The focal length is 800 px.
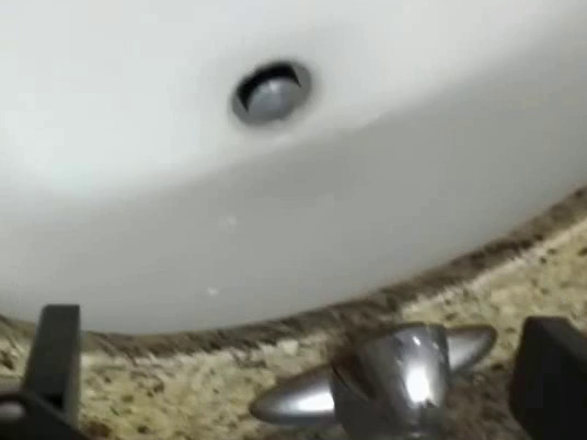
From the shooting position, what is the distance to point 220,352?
469 mm

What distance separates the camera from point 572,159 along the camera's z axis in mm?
448

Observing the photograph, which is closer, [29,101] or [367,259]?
[29,101]

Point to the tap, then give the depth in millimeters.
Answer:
(400, 384), 397 millimeters

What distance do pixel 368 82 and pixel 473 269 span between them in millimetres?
176

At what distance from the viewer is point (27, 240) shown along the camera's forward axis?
356mm

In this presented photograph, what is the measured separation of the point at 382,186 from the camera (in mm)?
418

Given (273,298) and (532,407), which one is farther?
(273,298)

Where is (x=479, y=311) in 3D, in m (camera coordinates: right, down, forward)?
(0.111, 0.057, 0.516)

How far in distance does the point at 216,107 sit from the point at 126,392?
0.21m

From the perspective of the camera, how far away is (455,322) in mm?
517

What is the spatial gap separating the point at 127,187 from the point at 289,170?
7.8cm

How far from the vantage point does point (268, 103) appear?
0.34 metres

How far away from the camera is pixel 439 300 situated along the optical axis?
1.614 ft

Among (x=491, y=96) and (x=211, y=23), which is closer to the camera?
(x=211, y=23)

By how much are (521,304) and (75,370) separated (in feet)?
1.42

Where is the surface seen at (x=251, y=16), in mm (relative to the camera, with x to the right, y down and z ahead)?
(-16, -76, 307)

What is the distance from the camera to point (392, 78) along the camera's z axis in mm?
359
